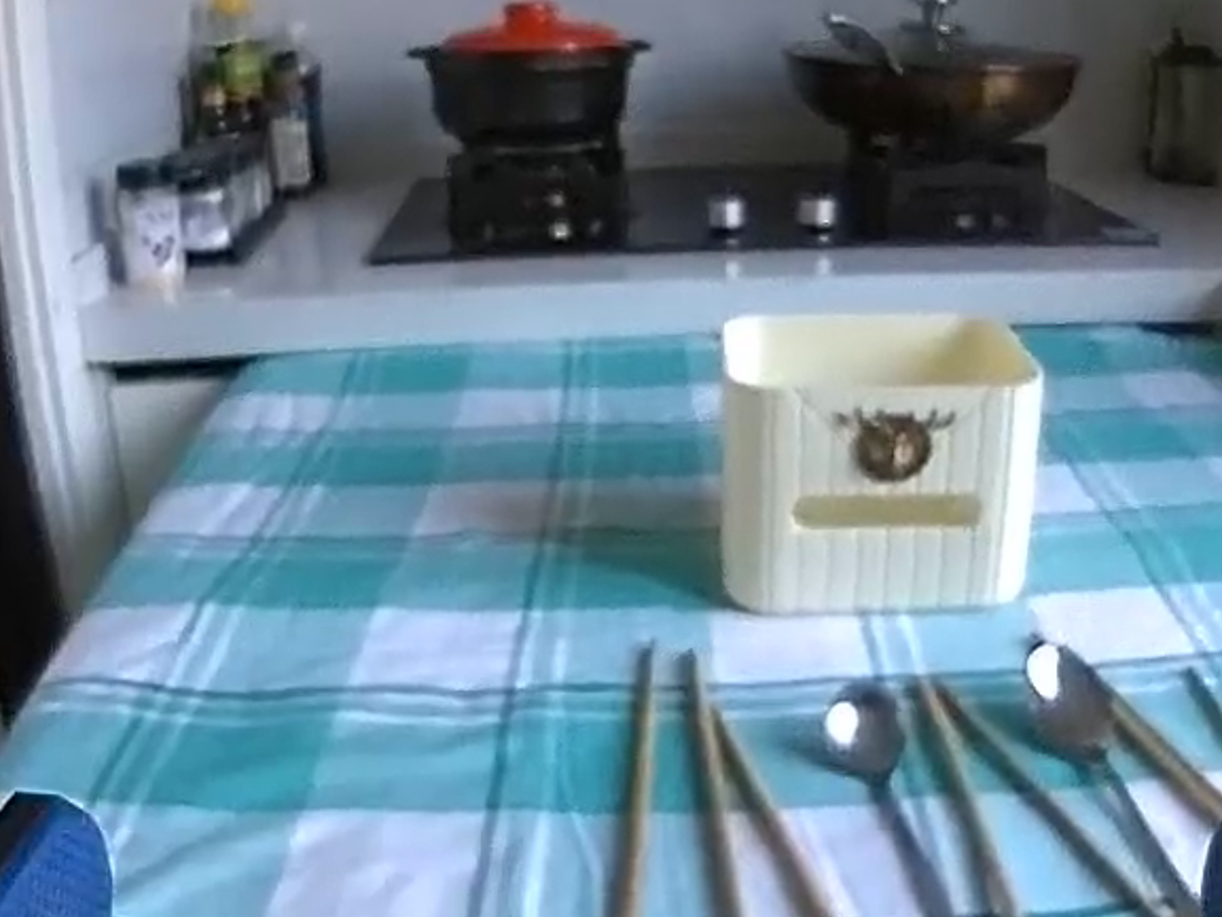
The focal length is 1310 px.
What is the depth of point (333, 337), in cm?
109.0
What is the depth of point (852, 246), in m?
1.19
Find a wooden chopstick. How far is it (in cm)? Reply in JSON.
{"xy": [793, 865], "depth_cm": 49.0}
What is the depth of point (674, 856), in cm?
50.0
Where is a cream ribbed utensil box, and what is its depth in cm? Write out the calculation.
Location: (875, 443)
Endpoints: (723, 463), (1034, 463)
Span in pixels = 1034 - 723 = 311 px
Real span: about 15.9 cm
Distance = focal length * real span / span in pixels = 1310 * 15.9 / 311 = 67.0 cm
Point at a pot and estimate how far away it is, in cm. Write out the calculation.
Location: (534, 70)
Endpoints: (428, 74), (630, 74)
Span in pixels = 630 - 428 = 202 px
Real span: about 20.4 cm
Distance = focal length * real span / span in pixels = 1310 * 20.4 / 202 = 132.3 cm
